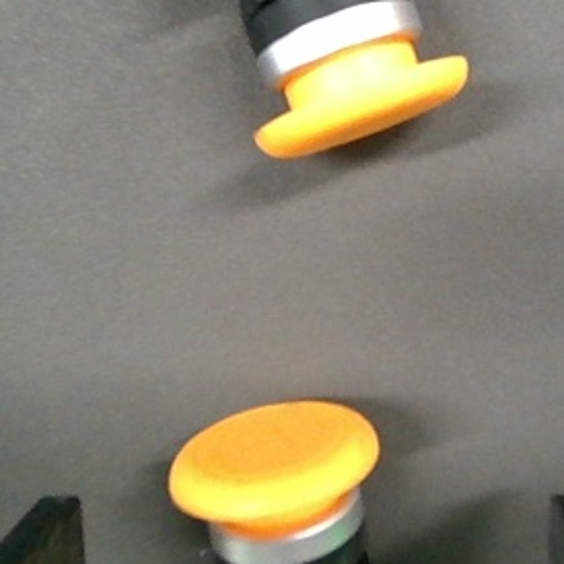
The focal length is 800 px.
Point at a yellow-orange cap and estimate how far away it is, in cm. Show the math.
Pixel: (272, 468)
Edges: (171, 468), (371, 468)
Apparent span = 371 - 171 = 200 px
Physical span ~ 3.6 cm
Depth = focal length * physical span / apparent span = 800 * 3.6 / 200 = 14.4 cm
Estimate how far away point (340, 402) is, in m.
0.166
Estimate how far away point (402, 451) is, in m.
0.168
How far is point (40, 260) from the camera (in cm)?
16.2
